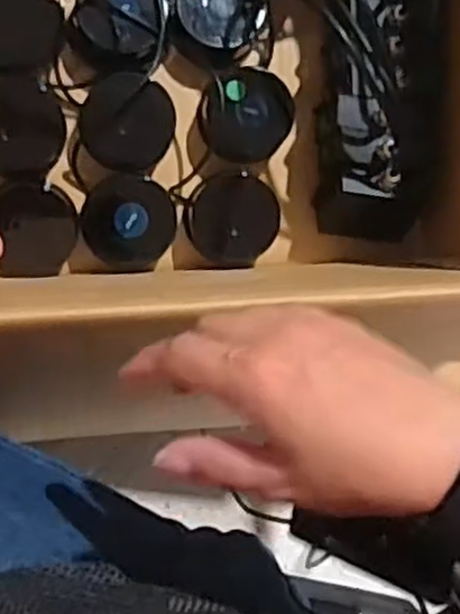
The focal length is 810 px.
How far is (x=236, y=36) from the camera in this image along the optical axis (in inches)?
23.71

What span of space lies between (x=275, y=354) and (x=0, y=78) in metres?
0.39

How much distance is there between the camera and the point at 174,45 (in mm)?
622

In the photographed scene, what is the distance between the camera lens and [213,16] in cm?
60.2

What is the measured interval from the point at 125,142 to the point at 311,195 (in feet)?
0.51

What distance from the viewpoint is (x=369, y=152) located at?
596 millimetres

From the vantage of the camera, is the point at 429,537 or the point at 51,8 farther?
the point at 51,8

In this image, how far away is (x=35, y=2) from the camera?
0.58 meters

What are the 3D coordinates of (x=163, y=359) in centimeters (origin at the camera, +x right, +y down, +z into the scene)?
(-2.7, 2.0, 32.4)

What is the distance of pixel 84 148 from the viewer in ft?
2.02

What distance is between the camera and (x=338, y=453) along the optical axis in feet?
0.97

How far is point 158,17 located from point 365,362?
0.39 metres

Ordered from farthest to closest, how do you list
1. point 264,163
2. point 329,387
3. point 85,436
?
1. point 264,163
2. point 85,436
3. point 329,387

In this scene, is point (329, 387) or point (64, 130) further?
point (64, 130)

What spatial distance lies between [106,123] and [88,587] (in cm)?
35.7

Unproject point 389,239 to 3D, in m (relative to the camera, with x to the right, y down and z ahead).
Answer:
(0.127, -0.054, 0.638)

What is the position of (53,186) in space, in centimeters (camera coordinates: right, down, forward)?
(-13.6, -9.3, 61.8)

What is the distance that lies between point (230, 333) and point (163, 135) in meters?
0.35

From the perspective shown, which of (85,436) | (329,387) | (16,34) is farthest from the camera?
(16,34)

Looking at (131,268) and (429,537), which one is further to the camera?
(131,268)

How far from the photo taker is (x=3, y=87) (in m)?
0.60

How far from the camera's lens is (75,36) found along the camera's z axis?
60.8 centimetres

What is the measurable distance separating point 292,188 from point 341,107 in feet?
0.29
